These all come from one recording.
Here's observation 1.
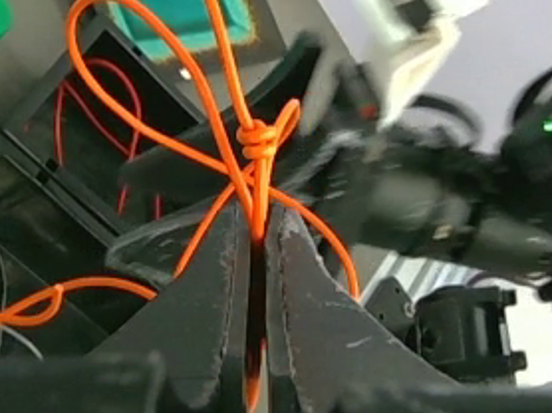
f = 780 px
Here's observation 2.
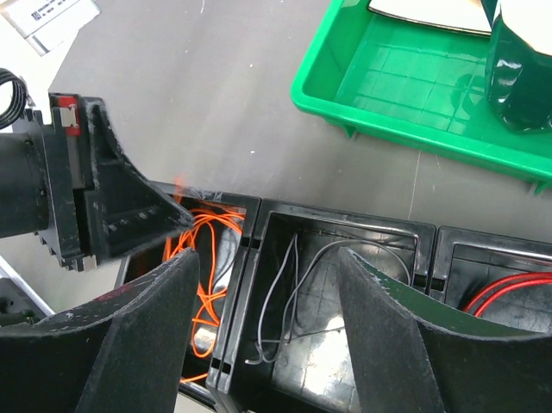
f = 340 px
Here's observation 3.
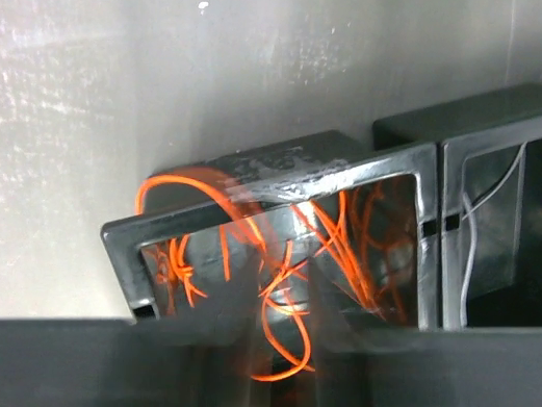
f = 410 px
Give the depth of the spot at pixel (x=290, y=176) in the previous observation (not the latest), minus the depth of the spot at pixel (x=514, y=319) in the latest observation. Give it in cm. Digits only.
6.8
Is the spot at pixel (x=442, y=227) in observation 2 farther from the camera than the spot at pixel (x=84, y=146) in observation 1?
No
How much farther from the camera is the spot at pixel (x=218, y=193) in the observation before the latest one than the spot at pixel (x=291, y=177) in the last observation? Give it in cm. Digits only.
13.0
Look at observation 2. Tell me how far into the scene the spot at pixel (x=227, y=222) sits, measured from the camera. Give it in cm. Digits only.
32.0
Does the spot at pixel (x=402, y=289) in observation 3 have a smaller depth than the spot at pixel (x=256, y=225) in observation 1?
No
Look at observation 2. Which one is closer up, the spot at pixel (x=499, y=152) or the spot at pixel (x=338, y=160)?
spot at pixel (x=499, y=152)
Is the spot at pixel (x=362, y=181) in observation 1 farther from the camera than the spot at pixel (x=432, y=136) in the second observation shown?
Yes
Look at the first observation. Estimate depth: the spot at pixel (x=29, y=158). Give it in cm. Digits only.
42.4
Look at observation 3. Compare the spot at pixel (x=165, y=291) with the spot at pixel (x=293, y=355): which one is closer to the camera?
spot at pixel (x=165, y=291)
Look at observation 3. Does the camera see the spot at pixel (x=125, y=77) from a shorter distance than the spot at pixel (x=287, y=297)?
Yes
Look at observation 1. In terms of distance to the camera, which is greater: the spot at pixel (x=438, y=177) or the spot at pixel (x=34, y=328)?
spot at pixel (x=34, y=328)
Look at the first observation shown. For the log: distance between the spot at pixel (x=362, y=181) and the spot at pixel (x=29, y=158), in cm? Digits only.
20.5
